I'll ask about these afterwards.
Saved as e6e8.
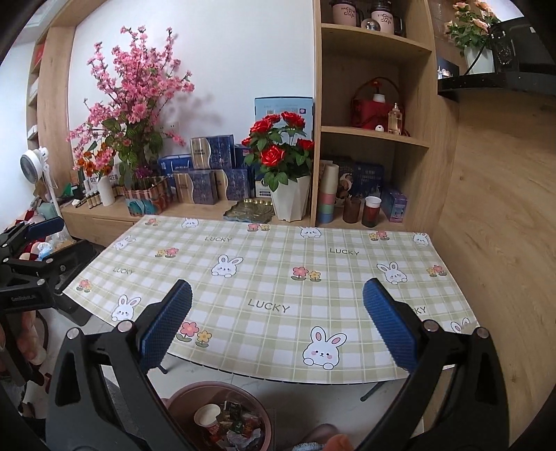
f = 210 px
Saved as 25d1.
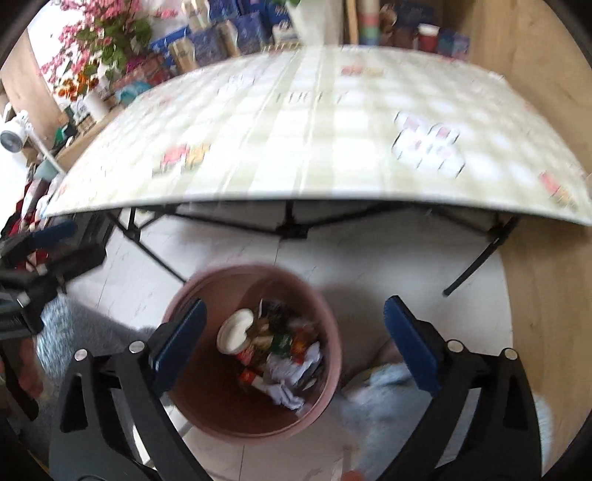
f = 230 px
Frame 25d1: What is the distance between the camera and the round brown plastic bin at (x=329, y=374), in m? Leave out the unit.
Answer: 0.227
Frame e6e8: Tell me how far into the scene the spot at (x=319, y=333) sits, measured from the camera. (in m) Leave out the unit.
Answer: 0.391
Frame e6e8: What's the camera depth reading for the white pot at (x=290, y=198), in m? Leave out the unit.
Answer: 0.799
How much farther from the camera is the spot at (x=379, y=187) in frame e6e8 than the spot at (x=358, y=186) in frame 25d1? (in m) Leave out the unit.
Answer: 0.809
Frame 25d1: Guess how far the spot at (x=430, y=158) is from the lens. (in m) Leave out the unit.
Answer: 0.169
